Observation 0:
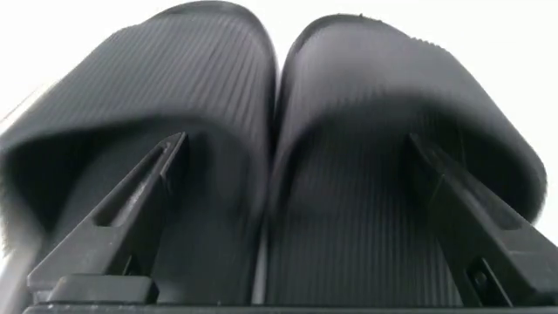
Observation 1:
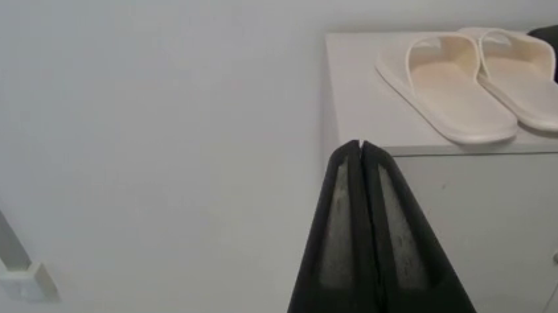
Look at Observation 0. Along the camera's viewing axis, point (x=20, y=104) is 21.7 cm out.
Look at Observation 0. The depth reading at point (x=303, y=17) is 18.3 cm.
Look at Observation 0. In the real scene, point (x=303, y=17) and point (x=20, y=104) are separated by 22.2 cm, point to point.
